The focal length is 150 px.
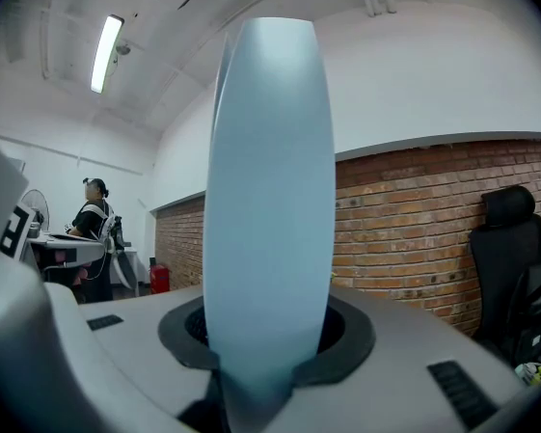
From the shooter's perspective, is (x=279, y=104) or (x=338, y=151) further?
(x=338, y=151)

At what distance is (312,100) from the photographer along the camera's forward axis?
59 mm

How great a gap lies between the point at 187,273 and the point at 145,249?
1447 millimetres

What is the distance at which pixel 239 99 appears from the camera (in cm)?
5.7

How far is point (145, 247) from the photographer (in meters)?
2.127

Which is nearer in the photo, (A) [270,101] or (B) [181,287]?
(A) [270,101]

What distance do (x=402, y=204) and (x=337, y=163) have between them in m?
0.407

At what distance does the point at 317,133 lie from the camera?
0.195 ft

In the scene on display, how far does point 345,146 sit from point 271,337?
0.750 metres

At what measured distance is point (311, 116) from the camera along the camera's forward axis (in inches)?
2.33

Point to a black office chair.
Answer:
[510,263]

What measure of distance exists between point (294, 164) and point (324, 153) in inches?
0.60

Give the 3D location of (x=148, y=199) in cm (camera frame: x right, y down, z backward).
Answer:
(-228.4, -30.3, -226.4)

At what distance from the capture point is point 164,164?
1.972 metres

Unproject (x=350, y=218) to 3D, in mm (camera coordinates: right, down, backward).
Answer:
(414, 13, -702)

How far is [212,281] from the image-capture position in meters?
0.057

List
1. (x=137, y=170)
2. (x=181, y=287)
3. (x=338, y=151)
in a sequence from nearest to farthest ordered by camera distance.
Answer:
(x=338, y=151) < (x=181, y=287) < (x=137, y=170)

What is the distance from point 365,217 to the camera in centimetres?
66.1
